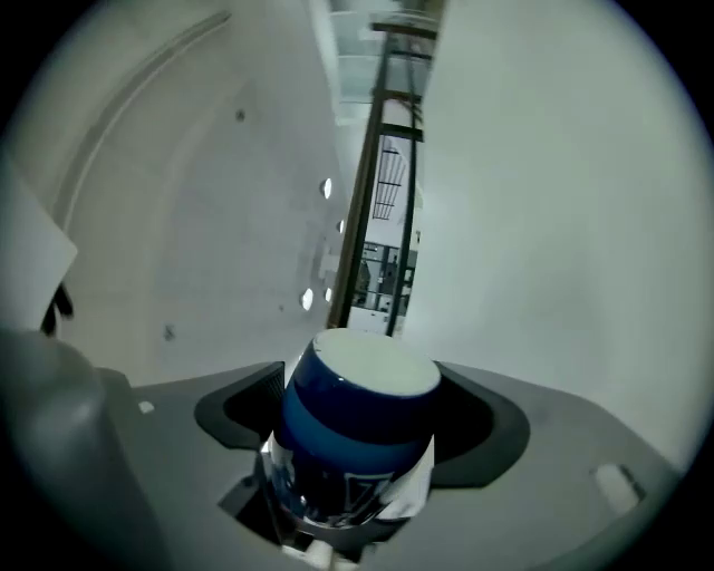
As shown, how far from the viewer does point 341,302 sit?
1.994 feet

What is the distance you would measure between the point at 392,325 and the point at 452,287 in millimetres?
365

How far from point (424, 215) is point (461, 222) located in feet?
0.77

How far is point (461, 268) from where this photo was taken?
259 mm

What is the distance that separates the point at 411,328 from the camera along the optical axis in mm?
452

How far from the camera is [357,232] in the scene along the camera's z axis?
0.62 m

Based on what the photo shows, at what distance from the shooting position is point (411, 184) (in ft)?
2.12

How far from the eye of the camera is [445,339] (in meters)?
0.27

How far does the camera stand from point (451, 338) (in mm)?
251

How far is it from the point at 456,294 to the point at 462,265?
0.05 metres

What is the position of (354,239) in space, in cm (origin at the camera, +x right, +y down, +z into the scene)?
(-1.0, -16.2, 61.7)

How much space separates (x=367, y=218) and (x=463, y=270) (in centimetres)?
47.2

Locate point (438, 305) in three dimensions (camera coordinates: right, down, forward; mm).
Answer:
(166, 46, 319)

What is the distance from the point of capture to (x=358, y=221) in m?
0.62

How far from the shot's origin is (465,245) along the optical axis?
251 millimetres

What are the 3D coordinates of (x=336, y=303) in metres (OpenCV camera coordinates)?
(-0.076, 0.080, 0.614)
